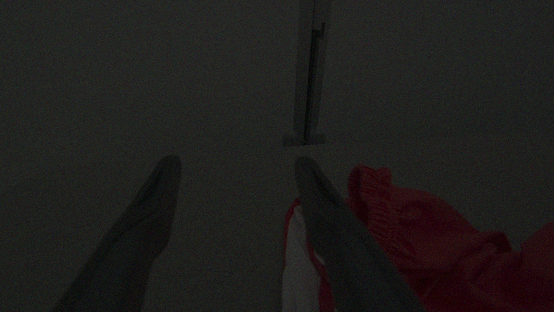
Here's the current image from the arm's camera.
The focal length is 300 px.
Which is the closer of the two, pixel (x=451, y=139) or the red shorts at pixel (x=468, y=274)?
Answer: The red shorts at pixel (x=468, y=274).
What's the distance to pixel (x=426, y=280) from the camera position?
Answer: 20.9 cm.
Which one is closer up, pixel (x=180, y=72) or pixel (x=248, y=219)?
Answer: Pixel (x=248, y=219).
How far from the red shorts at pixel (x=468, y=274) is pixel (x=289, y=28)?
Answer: 57.7 cm.
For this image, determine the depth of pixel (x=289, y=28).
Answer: 64.9 cm.
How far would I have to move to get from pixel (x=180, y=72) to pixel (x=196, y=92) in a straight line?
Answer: 5.8 cm.
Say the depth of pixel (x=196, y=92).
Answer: 69.2 cm.
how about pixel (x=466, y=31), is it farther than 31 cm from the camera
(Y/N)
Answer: Y.
